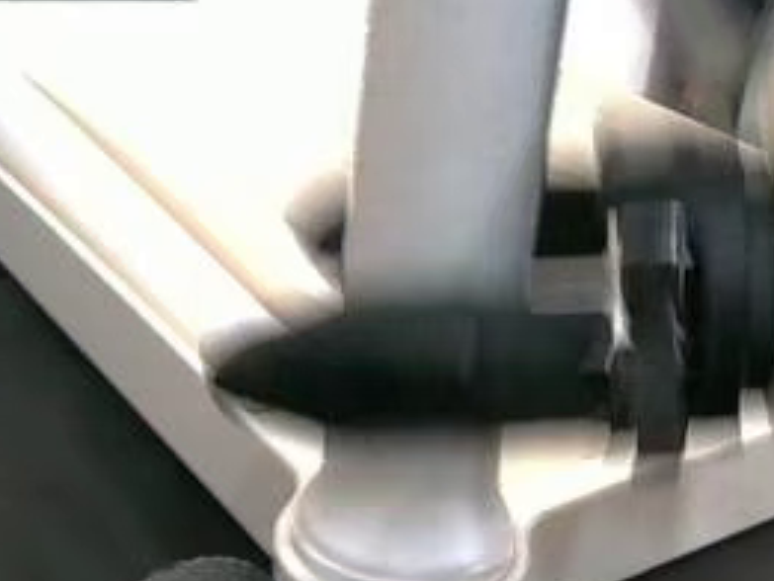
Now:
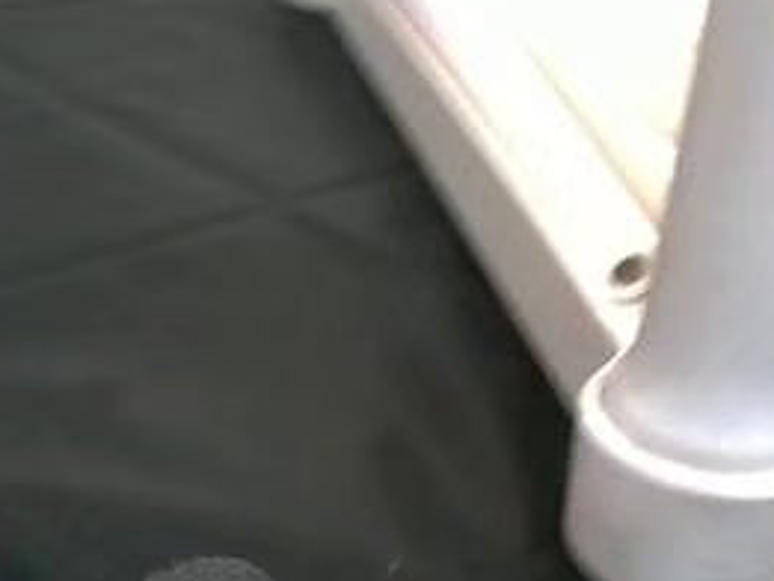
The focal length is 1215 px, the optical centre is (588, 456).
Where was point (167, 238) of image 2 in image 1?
out of view
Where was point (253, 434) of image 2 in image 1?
out of view
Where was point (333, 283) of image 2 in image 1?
out of view
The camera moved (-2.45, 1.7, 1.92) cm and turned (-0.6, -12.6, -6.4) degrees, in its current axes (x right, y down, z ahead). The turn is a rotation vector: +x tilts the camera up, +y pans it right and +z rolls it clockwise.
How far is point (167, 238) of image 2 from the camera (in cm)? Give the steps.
Same point in image 1: out of view, so can't triangulate
Estimated depth ≈ 37.2 cm
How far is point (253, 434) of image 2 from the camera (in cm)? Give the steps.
Same point in image 1: out of view, so can't triangulate
Estimated depth ≈ 29.2 cm
